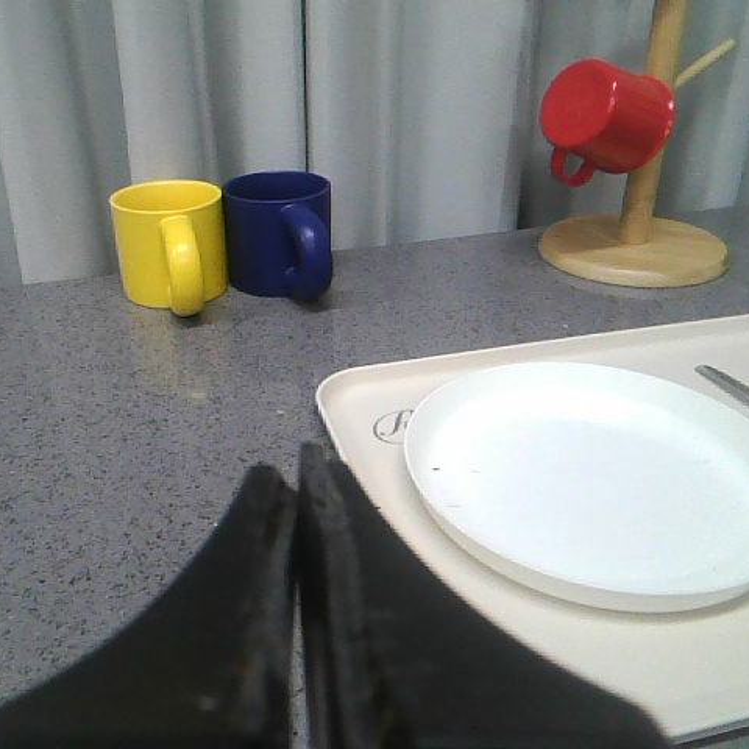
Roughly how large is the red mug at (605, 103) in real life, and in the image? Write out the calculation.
True size ~ 8.5 cm
Edge pixels: (596, 60), (621, 171)
Apparent size = sqrt((621 - 596)**2 + (171 - 60)**2) = 114 px
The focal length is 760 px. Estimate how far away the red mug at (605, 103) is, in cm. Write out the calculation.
Depth = focal length * true size / apparent size = 760 * 8.5 / 114 = 56.7 cm
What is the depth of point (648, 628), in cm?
31.0
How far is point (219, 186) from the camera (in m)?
0.680
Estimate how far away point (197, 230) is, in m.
0.582
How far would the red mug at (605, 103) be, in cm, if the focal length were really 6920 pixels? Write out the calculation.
Depth = focal length * true size / apparent size = 6920 * 8.5 / 114 = 516.0 cm
